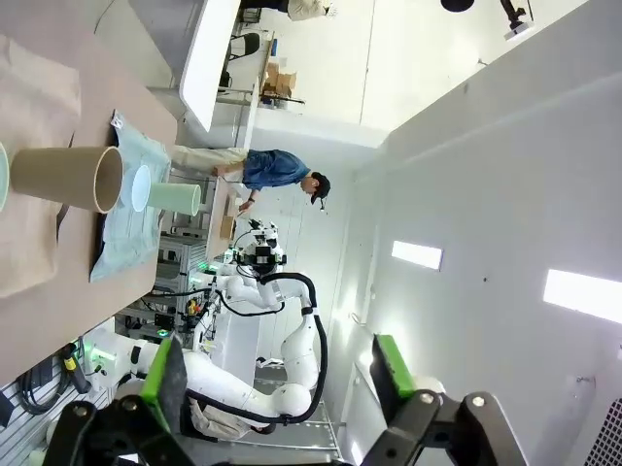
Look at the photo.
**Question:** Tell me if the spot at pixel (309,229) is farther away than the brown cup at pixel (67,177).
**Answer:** yes

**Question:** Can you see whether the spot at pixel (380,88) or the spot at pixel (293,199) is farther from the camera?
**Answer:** the spot at pixel (293,199)

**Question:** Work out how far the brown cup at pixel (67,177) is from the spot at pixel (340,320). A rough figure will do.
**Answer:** 16 feet

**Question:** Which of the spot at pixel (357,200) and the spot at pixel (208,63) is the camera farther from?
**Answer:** the spot at pixel (357,200)

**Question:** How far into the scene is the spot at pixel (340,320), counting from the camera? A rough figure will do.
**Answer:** 16 feet

